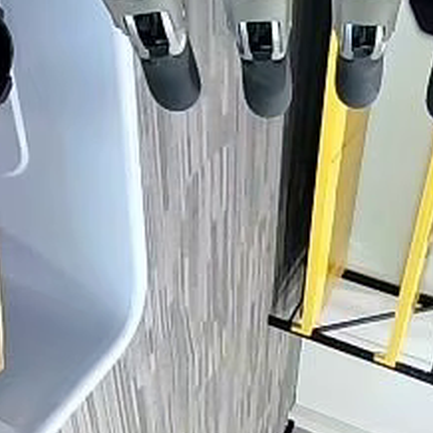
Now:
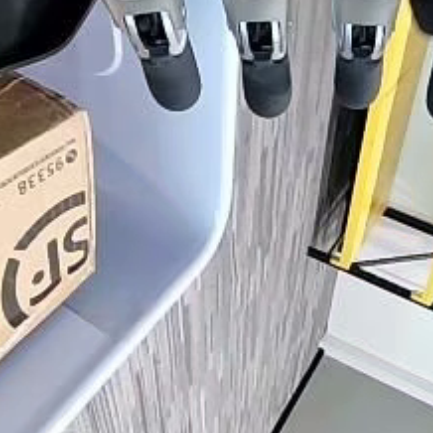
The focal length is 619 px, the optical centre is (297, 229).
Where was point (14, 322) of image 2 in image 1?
out of view
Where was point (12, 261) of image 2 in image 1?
out of view
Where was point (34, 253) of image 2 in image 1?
out of view
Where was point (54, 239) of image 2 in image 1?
out of view
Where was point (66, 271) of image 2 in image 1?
out of view
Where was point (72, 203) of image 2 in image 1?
out of view
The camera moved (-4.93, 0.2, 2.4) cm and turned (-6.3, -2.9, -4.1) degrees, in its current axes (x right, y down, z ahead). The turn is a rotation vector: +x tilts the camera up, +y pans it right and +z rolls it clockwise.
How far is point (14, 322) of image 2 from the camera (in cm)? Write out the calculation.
Same point in image 1: out of view, so can't triangulate
Depth by eye: about 41.7 cm
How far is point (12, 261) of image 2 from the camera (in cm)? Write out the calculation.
Same point in image 1: out of view, so can't triangulate
Depth by eye: about 39.0 cm
